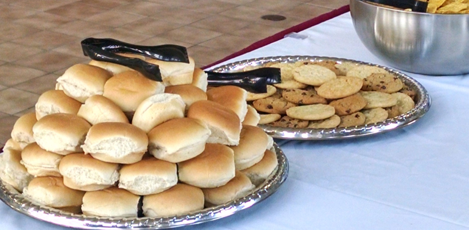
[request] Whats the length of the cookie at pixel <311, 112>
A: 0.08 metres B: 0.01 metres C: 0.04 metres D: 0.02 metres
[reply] A
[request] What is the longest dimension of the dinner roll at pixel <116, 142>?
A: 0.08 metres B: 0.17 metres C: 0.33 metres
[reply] A
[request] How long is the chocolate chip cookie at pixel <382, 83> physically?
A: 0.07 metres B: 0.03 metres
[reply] A
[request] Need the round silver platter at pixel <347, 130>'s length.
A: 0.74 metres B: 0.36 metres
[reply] B
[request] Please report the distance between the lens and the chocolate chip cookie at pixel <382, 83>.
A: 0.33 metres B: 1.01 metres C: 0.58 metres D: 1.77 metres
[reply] D
